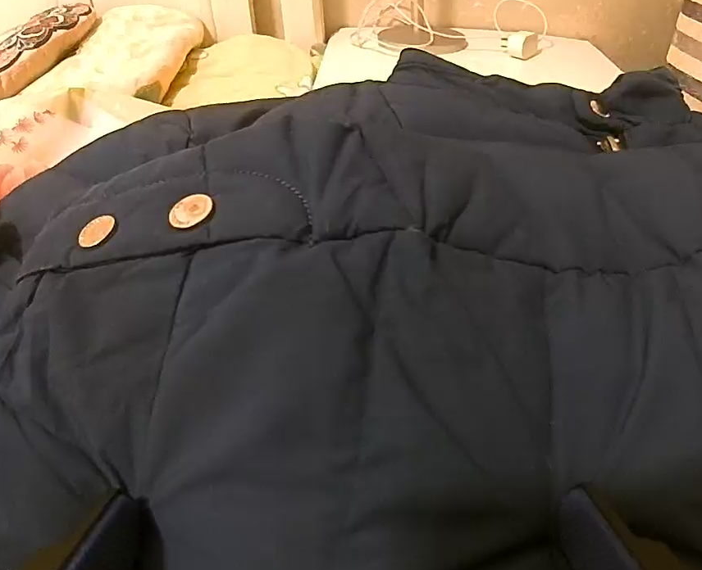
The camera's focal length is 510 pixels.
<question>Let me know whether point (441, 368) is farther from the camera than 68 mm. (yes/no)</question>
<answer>yes</answer>
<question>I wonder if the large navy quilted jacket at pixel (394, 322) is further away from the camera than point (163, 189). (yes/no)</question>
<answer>no</answer>
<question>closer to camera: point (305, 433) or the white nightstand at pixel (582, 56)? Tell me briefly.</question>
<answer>It looks like point (305, 433) is nearer.</answer>
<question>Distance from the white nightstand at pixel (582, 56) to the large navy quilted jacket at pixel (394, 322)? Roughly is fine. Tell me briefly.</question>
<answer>roughly 874 mm</answer>
